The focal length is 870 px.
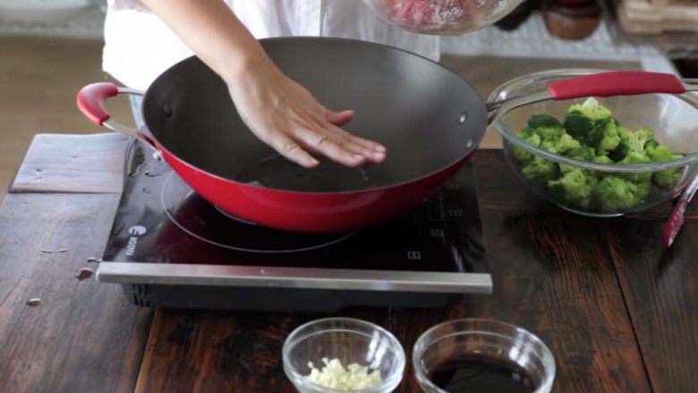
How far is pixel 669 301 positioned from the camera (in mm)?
956

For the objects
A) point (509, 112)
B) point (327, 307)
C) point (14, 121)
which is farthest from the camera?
point (14, 121)

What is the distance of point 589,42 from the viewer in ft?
8.25

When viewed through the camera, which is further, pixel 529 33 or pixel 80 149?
pixel 529 33

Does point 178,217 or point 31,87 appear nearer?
point 178,217

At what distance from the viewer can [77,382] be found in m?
0.83

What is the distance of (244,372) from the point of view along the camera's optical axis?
2.77ft

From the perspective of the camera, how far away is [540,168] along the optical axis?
1.07m

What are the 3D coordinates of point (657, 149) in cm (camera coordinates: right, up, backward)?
(38, 6, -107)

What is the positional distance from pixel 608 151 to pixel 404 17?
0.31m

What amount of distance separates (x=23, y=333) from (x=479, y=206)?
0.52 metres

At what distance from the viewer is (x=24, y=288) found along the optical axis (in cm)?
93

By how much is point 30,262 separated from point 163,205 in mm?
159

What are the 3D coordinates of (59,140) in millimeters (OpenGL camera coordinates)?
(-395, 76, -1190)

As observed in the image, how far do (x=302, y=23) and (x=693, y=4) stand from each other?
1.38m

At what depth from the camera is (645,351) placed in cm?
89

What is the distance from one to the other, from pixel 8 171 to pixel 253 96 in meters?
1.47

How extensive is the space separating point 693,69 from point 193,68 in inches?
75.2

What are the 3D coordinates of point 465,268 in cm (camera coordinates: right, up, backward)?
(12, -7, -90)

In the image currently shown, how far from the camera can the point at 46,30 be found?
2721mm

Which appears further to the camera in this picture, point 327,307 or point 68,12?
point 68,12

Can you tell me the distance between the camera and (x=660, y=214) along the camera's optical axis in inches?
43.2

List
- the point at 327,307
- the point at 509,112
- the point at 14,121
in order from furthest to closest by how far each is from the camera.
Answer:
the point at 14,121 → the point at 509,112 → the point at 327,307
